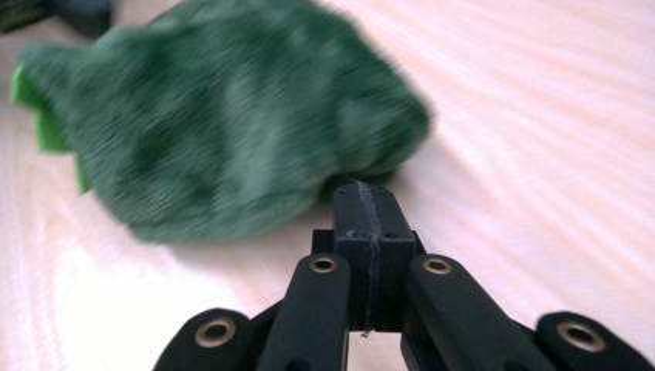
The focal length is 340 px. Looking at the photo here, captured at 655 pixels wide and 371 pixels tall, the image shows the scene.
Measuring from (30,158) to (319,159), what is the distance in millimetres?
186

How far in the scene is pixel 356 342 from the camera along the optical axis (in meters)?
0.120

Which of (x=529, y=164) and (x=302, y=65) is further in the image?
(x=529, y=164)

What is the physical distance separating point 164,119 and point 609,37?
263 millimetres

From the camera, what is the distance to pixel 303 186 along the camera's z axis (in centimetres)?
12.8

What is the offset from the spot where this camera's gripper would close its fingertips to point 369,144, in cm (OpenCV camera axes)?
(0.8, -2.3, 2.0)

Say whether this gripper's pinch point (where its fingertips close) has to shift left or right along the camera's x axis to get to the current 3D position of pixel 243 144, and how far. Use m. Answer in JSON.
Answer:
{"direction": "left", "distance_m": 0.041}

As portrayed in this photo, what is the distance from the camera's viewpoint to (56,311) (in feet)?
0.481

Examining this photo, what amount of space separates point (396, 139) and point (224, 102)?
0.068 meters

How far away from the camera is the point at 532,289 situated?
13.5 centimetres

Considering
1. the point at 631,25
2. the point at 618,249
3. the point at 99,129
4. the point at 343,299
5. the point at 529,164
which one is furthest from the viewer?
the point at 631,25

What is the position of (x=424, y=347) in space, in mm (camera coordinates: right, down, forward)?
(19, 32, 66)

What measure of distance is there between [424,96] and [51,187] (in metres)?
0.215

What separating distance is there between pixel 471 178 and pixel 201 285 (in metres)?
0.136

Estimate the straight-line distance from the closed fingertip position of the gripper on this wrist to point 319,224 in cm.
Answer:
4.9

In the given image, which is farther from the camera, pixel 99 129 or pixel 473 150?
pixel 473 150

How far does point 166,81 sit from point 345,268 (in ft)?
0.321

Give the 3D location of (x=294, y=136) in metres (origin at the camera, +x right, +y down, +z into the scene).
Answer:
(-0.012, -0.018, 0.124)

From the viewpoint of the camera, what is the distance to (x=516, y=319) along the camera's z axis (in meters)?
0.130

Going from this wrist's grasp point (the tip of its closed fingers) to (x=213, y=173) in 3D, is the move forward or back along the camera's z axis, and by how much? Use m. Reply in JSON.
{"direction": "forward", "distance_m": 0.019}

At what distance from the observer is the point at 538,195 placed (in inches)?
6.17

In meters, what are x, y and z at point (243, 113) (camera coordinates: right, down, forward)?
(-0.032, -0.027, 0.126)

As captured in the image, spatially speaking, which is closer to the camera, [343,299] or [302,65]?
[343,299]

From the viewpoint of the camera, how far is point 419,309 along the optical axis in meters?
0.064

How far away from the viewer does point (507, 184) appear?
6.34 inches

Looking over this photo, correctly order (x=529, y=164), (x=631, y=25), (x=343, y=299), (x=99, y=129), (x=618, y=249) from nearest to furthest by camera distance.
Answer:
(x=343, y=299) → (x=99, y=129) → (x=618, y=249) → (x=529, y=164) → (x=631, y=25)

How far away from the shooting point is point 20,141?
0.204 m
